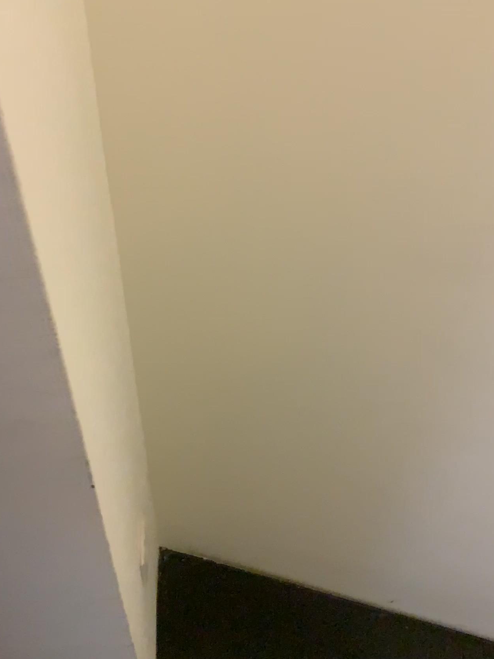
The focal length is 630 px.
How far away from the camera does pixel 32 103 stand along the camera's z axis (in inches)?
16.6

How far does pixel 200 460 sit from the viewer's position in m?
1.23

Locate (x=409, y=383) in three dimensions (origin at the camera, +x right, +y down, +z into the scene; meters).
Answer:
(0.24, 0.08, 0.93)

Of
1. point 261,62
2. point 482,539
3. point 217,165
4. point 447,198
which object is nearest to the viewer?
point 261,62

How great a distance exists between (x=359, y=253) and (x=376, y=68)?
0.77 feet

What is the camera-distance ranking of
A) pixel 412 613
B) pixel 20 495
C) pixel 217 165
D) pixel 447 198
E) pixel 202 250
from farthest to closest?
pixel 412 613 → pixel 202 250 → pixel 217 165 → pixel 447 198 → pixel 20 495

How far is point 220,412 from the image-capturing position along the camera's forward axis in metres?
1.10

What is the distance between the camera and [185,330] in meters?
0.98

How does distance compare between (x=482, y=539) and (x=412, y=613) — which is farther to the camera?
(x=412, y=613)

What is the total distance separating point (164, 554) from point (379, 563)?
52cm

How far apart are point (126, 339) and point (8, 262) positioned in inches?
23.2

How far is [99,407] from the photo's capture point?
71 centimetres

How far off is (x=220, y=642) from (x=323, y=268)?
0.93 m

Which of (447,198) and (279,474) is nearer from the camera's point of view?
(447,198)

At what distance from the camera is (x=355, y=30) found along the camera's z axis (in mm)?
618

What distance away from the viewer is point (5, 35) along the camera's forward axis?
0.35m

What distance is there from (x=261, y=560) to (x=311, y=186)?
97 centimetres

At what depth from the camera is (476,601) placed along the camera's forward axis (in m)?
1.28

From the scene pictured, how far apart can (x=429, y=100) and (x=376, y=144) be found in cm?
7

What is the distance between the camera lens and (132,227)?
0.88 meters

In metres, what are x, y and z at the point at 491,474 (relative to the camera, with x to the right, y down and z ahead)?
(0.39, 0.23, 1.01)

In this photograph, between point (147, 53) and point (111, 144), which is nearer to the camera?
point (147, 53)

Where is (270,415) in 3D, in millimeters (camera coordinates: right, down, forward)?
(40, 147, 1069)
